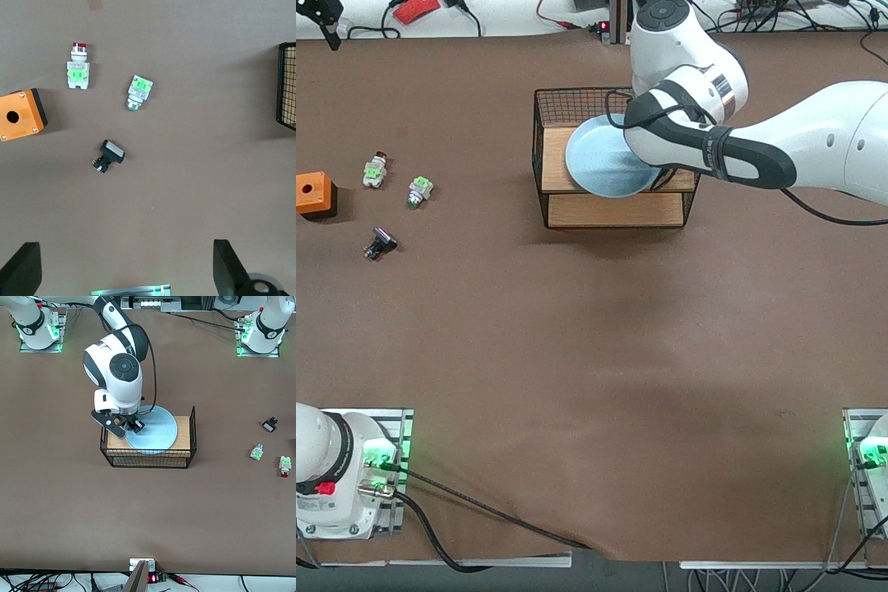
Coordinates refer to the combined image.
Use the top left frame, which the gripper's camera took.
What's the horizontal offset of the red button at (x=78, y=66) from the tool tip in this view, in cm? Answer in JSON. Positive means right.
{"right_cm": -11.7}
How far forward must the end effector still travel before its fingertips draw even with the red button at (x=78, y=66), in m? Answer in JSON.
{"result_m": 0.384}
